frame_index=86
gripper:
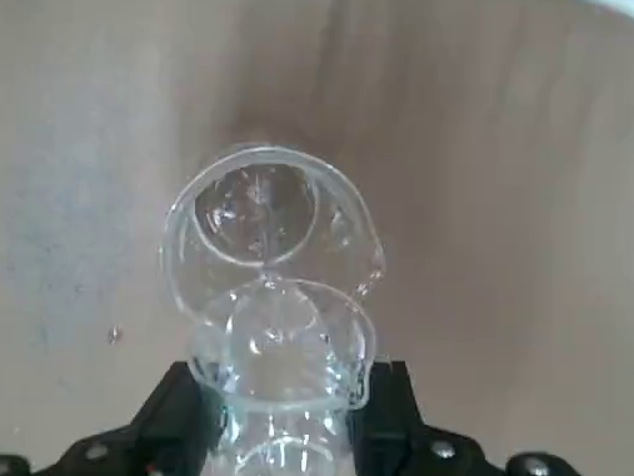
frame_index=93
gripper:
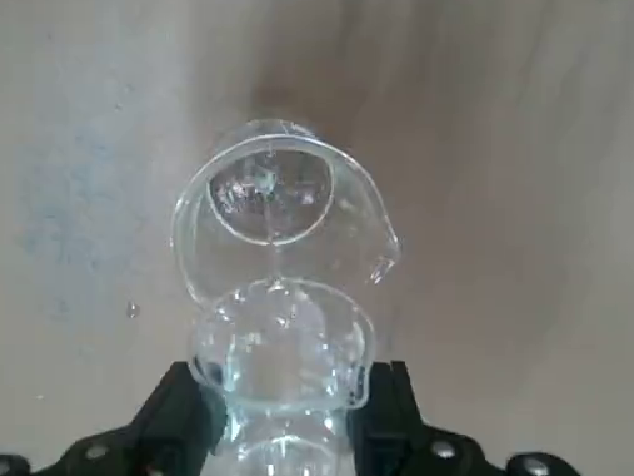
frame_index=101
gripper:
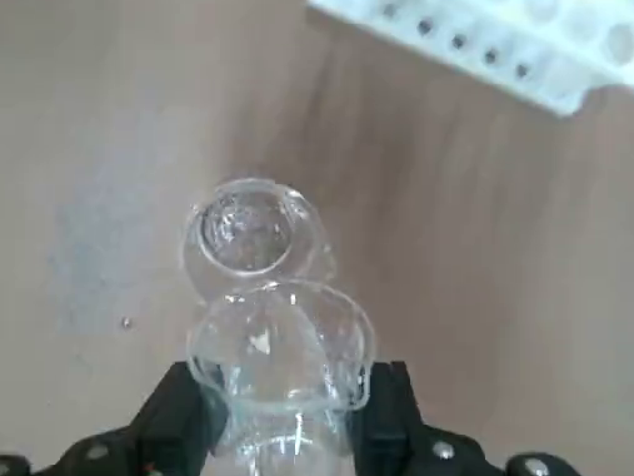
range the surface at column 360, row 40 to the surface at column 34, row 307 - 0.290 metres
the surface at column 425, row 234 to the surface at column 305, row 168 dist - 0.106 metres
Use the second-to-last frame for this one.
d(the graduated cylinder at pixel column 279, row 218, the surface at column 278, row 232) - 0.008 metres
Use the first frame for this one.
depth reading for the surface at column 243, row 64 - 0.247 metres
